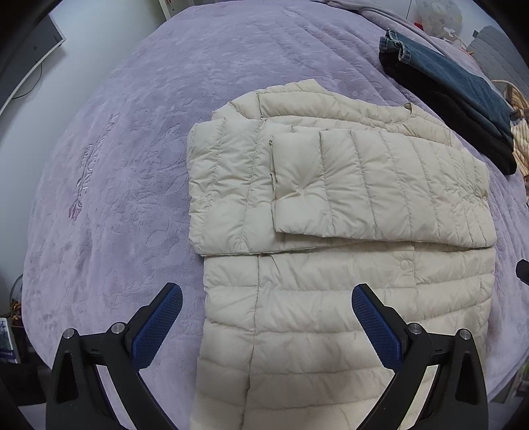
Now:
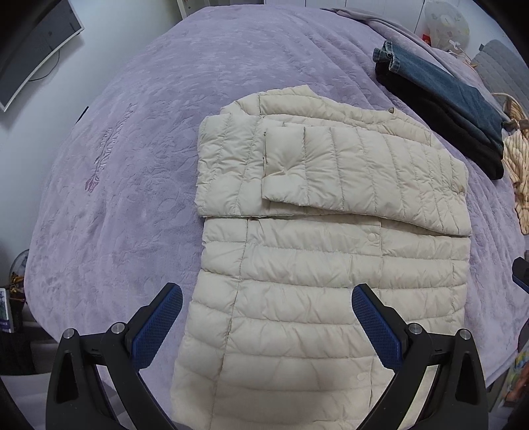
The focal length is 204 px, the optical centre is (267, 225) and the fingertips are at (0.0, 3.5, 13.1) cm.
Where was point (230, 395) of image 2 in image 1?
out of view
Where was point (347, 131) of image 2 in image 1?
[369, 134]
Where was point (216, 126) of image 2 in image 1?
[207, 136]
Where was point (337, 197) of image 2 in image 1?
[368, 224]
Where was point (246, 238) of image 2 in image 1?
[258, 281]
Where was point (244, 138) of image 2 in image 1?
[245, 150]
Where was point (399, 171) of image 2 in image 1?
[431, 183]
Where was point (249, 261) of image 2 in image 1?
[265, 311]
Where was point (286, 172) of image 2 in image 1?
[302, 192]
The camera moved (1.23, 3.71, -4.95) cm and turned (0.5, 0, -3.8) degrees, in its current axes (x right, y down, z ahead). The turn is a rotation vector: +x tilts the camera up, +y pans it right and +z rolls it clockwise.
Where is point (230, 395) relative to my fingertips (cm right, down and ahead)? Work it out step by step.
Match in image 1: out of view, so can't triangulate
Depth ≈ 15.2 cm
Right of the camera ≈ -3.8 cm
Down from the camera ≈ 17.5 cm
Offset = (right, down, depth) − fingertips = (-3.8, 17.5, 15.2) − (0.0, 3.5, 13.1) = (-3.8, 14.0, 2.1) cm
Is that point where the fingertips would close? no
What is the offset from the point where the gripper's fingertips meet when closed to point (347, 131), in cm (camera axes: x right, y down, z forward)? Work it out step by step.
Match in image 1: (369, 134)
Lens distortion: too large to triangulate
Depth ≈ 25.0 cm
Right of the camera ≈ 11.4 cm
Down from the camera ≈ -13.3 cm
Offset = (right, down, depth) − fingertips = (11.4, -13.3, 25.0) − (0.0, 3.5, 13.1) = (11.4, -16.8, 11.9) cm
Is that point where the fingertips would close? no
